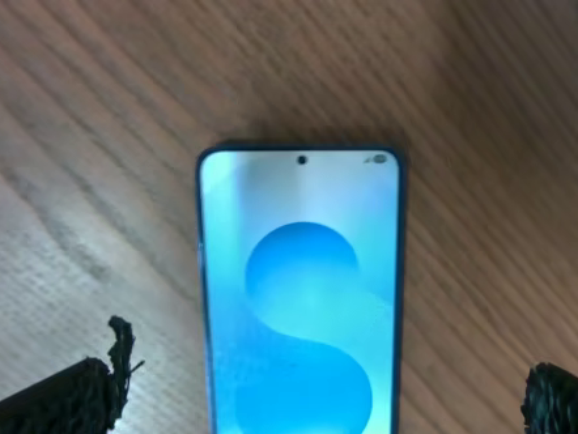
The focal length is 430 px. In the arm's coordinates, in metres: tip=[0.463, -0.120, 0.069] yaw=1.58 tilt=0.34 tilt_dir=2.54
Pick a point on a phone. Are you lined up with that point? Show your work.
Phone: at (301, 215)
Going straight down, the gripper lands at: (286, 292)
Gap right in the picture ≈ 0.005 m
Gap up in the picture ≈ 0.029 m
Picture right, in the arm's axes = (cos(yaw), sin(yaw)) = (cos(1.58), sin(1.58)) = (-0.009, 1.000)
Picture up, in the arm's axes = (-sin(yaw), cos(yaw)) = (-1.000, -0.009)
Move = gap right × picture right + gap up × picture up = 0.005 × (-0.009, 1.000) + 0.029 × (-1.000, -0.009) = (-0.029, 0.005) m
New position = tip + move = (0.463, -0.120) + (-0.029, 0.005) = (0.434, -0.115) m
Length of the move = √((-0.029)² + 0.005²) = 0.029 m
Lined up (within 0.02 m)? 0.029 ≥ 0.02, so no
